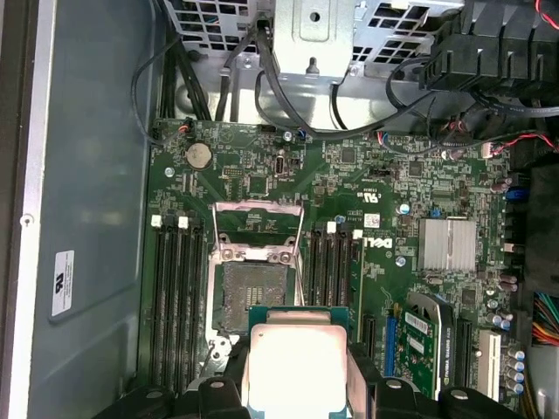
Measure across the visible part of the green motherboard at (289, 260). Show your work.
Physical span ~ 29.7 cm
Opposite edges: (144, 254), (498, 271)
Span in pixels = sqrt((498 - 144)**2 + (271 - 254)**2) = 354 px
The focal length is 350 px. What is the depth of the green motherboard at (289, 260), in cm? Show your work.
Depth = focal length * physical span / span in pixels = 350 * 29.7 / 354 = 29.4 cm
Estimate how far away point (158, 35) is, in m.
0.28
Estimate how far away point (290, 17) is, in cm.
20.7
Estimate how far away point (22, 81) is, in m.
0.13
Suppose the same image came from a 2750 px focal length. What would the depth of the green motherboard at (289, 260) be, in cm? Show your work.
Depth = focal length * physical span / span in pixels = 2750 * 29.7 / 354 = 230.7 cm
